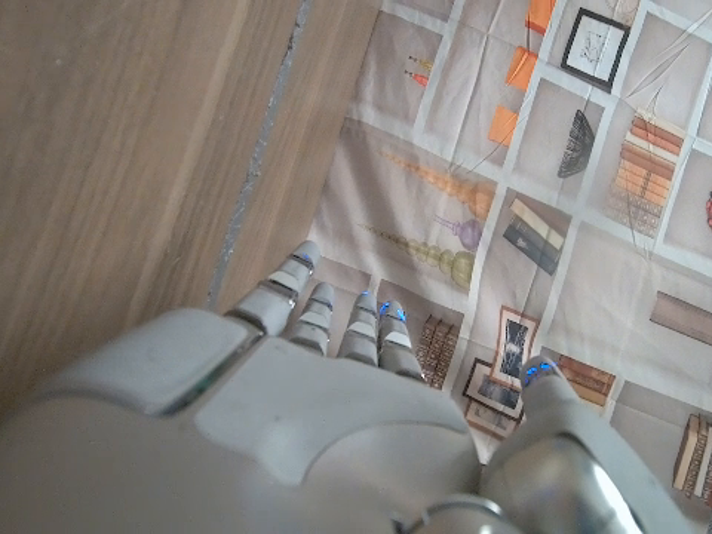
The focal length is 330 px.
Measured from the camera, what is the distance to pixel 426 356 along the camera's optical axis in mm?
541

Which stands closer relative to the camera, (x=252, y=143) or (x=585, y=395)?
(x=252, y=143)

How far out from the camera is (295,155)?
14.76 inches

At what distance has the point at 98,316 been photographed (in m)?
0.174

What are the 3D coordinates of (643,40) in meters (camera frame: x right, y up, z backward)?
(0.495, 0.361, -0.516)

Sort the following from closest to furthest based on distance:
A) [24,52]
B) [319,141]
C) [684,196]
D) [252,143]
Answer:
[24,52]
[252,143]
[319,141]
[684,196]

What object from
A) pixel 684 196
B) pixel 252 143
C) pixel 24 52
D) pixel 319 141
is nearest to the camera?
pixel 24 52

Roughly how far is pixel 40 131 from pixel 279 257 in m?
0.306

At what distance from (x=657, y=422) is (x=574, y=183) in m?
0.415

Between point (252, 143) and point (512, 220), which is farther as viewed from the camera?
point (512, 220)

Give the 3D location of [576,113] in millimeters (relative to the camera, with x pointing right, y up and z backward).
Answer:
(374, 241, -521)

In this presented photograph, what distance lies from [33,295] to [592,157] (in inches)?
26.26

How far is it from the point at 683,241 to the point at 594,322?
8.28 inches

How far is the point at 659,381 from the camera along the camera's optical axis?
503 mm

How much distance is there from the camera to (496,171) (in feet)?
1.729

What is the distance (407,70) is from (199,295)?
469 millimetres

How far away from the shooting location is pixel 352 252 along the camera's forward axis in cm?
54.8

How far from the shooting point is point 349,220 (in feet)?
1.799

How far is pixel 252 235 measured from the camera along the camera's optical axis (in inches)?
12.86

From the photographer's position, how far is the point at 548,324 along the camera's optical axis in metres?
0.518

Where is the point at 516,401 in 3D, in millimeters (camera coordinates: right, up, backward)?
(267, -205, -508)

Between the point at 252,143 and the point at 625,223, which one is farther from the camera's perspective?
the point at 625,223

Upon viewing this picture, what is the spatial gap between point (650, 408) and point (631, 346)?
0.110 metres
